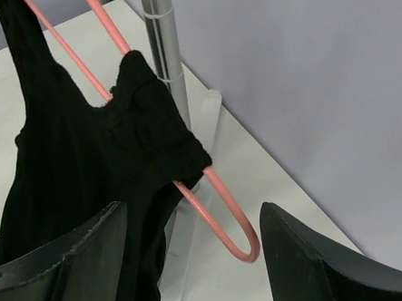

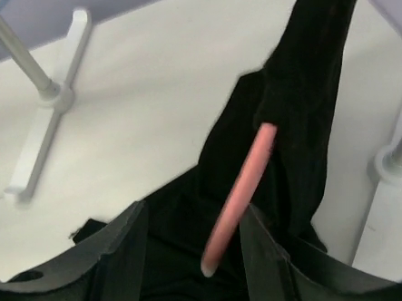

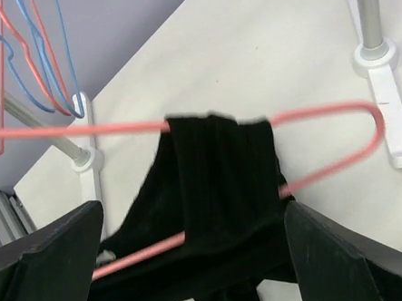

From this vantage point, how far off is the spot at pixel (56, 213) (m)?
~0.664 m.
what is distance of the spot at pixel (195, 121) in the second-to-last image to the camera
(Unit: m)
~0.542 m.
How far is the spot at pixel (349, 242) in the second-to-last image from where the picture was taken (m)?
~0.427 m.
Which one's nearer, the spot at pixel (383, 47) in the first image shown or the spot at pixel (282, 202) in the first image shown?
The spot at pixel (383, 47) in the first image shown.
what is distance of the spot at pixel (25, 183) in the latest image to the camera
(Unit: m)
~0.749 m.
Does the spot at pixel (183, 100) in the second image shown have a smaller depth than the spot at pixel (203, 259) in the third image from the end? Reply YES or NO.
NO.
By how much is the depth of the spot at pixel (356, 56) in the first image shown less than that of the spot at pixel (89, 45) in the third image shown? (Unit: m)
0.454 m.
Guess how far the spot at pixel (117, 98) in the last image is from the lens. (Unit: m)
~0.756 m.
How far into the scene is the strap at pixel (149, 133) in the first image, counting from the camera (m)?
~0.163 m.
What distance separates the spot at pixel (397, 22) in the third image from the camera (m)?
~0.558 m.
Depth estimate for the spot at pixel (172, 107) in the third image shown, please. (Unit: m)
~0.674 m.
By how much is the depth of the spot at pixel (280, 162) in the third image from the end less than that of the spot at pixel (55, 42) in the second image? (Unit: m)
0.115 m.
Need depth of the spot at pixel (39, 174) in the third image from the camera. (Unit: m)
~0.741 m.
